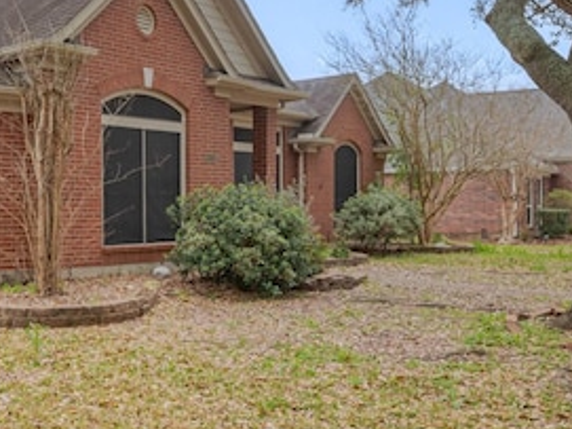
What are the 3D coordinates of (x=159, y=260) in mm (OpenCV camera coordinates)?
(-2206, 808, 13220)

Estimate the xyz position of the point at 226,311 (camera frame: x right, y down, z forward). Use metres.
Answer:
(-0.79, 1.26, 10.13)

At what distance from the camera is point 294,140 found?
21.4m

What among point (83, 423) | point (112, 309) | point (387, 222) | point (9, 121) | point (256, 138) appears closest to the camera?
point (83, 423)

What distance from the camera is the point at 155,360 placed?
23.3 ft

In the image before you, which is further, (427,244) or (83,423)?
(427,244)

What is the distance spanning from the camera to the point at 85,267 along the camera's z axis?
11.9 meters

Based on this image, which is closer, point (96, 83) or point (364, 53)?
point (96, 83)

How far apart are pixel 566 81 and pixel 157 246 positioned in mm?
6840

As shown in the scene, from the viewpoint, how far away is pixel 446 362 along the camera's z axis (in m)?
7.55

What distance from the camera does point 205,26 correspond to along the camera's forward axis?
13.4 meters

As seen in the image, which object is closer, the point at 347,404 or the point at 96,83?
the point at 347,404

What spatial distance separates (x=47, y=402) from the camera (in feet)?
18.5

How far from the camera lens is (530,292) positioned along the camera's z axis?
1325 cm

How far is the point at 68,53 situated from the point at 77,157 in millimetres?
2190

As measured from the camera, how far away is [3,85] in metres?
10.3

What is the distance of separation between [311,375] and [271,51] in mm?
10216

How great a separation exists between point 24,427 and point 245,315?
4.98m

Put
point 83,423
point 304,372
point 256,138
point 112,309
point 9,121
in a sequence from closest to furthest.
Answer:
point 83,423
point 304,372
point 112,309
point 9,121
point 256,138

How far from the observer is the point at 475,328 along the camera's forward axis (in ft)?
30.8

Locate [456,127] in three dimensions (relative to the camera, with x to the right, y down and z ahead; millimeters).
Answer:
(4650, -2455, 22659)

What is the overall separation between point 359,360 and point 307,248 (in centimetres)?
469

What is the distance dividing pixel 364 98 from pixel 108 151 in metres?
12.7
